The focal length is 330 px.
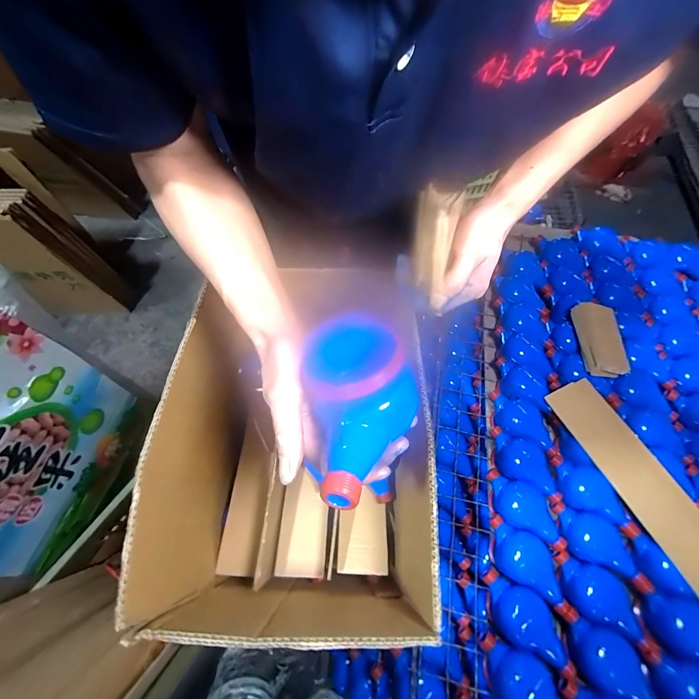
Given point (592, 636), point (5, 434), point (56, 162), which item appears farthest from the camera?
point (56, 162)

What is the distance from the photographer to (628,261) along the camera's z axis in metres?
0.840

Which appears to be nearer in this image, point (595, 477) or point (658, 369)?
point (595, 477)

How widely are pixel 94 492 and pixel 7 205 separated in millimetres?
756

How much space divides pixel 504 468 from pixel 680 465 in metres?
0.317

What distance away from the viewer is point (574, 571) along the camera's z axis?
1.785 ft

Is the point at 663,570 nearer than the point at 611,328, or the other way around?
the point at 663,570

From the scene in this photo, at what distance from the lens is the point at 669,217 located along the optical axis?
1.649m

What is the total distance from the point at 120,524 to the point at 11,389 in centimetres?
43.6

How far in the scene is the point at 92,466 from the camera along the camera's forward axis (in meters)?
0.768

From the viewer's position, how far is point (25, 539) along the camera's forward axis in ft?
2.128

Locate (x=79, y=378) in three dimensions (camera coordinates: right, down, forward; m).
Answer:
(-0.564, 0.063, 0.678)

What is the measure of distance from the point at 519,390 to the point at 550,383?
0.075m

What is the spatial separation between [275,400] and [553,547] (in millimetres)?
605

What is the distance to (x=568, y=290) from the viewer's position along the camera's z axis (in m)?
0.816

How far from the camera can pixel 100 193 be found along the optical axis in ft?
4.225

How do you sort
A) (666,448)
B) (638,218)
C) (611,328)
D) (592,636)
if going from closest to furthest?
(592,636)
(666,448)
(611,328)
(638,218)

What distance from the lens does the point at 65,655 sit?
552 millimetres

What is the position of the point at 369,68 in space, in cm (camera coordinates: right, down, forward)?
(1.0, -14.2, 16.7)

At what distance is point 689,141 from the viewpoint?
165.5cm

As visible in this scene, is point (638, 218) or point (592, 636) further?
point (638, 218)

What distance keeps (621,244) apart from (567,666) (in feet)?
3.052

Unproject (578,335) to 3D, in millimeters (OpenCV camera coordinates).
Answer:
(495, -30, 710)
